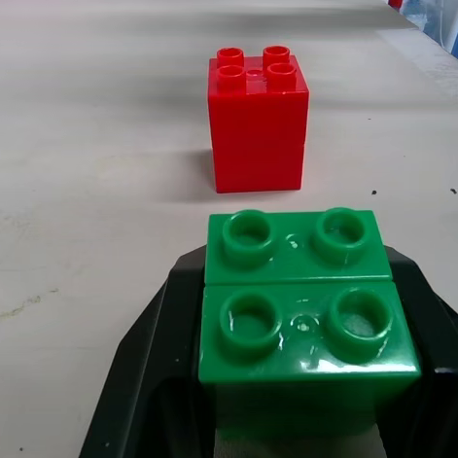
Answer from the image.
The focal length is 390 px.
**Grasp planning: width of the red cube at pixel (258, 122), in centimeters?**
3 cm

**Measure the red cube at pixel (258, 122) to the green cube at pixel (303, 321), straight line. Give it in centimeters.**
7 cm

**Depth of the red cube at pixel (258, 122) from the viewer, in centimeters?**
12 cm

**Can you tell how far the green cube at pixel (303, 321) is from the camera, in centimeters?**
6 cm

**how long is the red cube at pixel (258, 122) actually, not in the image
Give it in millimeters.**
48 mm

